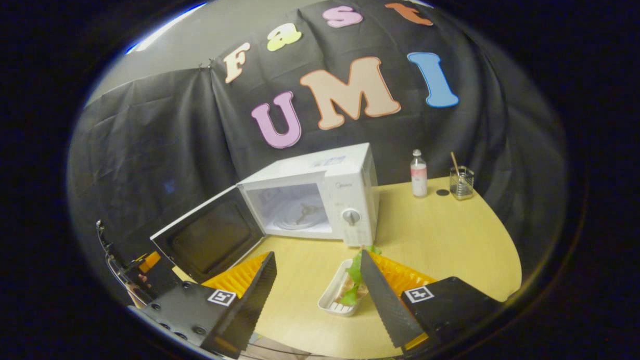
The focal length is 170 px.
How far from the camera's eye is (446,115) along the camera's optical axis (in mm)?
497

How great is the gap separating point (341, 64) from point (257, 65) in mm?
503

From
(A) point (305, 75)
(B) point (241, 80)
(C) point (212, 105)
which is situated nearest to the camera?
(A) point (305, 75)

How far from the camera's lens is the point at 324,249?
458mm

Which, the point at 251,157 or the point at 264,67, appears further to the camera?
the point at 251,157

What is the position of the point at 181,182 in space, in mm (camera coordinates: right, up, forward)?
(-934, -8, 839)

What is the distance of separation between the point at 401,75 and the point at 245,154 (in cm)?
100.1

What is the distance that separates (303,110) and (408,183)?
24.46 inches

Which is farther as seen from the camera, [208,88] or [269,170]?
[208,88]

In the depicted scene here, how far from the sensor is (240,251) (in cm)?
48.6

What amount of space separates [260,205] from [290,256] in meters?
0.246

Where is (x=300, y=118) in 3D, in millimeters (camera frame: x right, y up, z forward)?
(-92, 331, 749)

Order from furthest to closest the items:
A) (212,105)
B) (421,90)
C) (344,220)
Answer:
(212,105) > (421,90) > (344,220)

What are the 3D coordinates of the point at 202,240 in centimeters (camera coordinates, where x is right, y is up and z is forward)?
(-34.1, -19.5, 36.8)

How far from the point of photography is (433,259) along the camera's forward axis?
0.285 metres

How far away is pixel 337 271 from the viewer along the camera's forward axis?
0.328 m

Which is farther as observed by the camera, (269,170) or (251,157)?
(251,157)

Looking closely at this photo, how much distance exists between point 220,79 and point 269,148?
748 mm

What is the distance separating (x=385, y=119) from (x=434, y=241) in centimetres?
54.3

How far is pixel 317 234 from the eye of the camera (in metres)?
0.505

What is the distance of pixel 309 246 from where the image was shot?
0.489 meters

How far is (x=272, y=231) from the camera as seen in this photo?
57.3 centimetres

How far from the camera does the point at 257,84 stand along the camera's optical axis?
747mm
